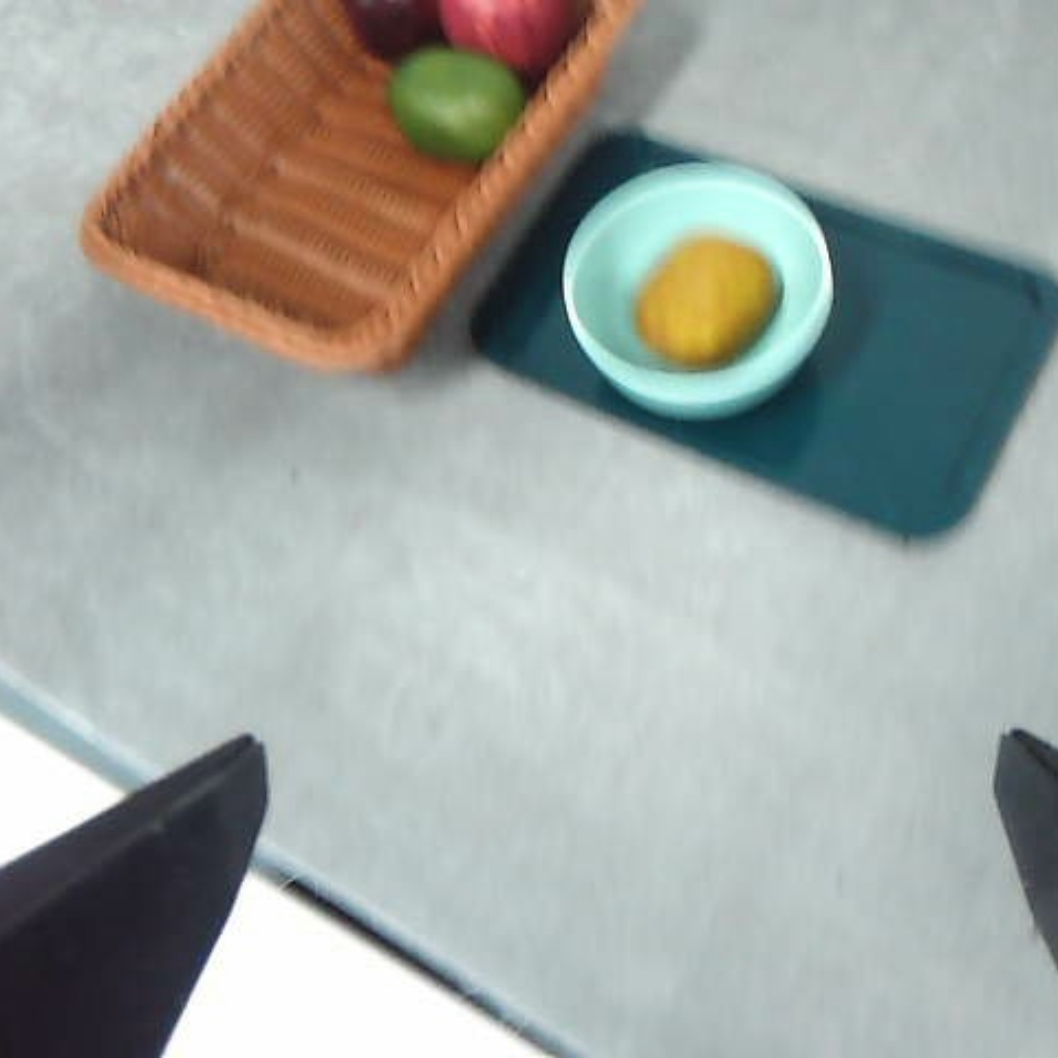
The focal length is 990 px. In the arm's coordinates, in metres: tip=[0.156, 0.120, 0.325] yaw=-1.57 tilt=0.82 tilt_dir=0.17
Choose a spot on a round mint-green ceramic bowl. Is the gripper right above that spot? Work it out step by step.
Round mint-green ceramic bowl: pixel (624, 236)
Where the gripper would land: (758, 924)
Gap right in the picture ≈ -0.047 m
Gap up in the picture ≈ 0.301 m
Picture right, in the arm's axes = (cos(yaw), sin(yaw)) = (cos(-1.57), sin(-1.57)) = (0.001, -1.000)
Picture up, in the arm's axes = (-sin(yaw), cos(yaw)) = (1.000, 0.001)
Move = gap right × picture right + gap up × picture up = -0.047 × (0.001, -1.000) + 0.301 × (1.000, 0.001) = (0.301, 0.047) m
New position = tip + move = (0.156, 0.120) + (0.301, 0.047) = (0.457, 0.167) m
Length of the move = √(0.301² + 0.047²) = 0.305 m
Lined up (within 0.02 m)? 0.305 ≥ 0.02, so no
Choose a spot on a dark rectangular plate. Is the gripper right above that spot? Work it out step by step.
Dark rectangular plate: pixel (889, 428)
Where the gripper would land: (758, 924)
Gap right in the picture ≈ 0.072 m
Gap up in the picture ≈ 0.216 m
Picture right, in the arm's axes = (cos(yaw), sin(yaw)) = (cos(-1.57), sin(-1.57)) = (0.001, -1.000)
Picture up, in the arm's axes = (-sin(yaw), cos(yaw)) = (1.000, 0.001)
Move = gap right × picture right + gap up × picture up = 0.072 × (0.001, -1.000) + 0.216 × (1.000, 0.001) = (0.216, -0.072) m
New position = tip + move = (0.156, 0.120) + (0.216, -0.072) = (0.372, 0.048) m
Length of the move = √(0.216² + (-0.072)²) = 0.228 m
Lined up (within 0.02 m)? 0.228 ≥ 0.02, so no
